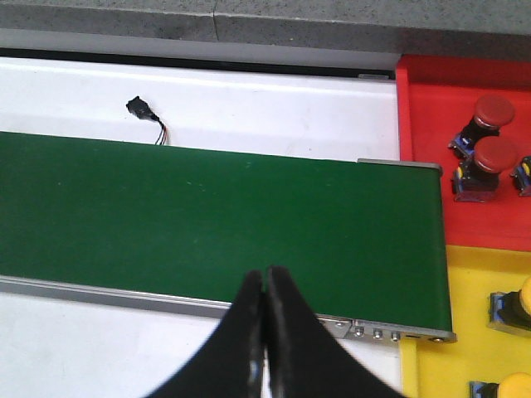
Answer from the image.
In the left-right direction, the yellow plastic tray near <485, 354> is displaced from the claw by 7.6 inches to the right.
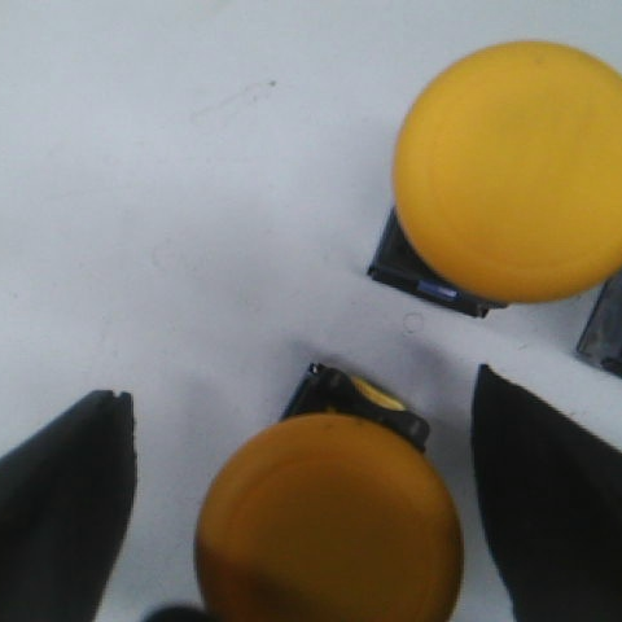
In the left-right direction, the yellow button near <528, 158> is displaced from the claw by 1.3 inches to the right.
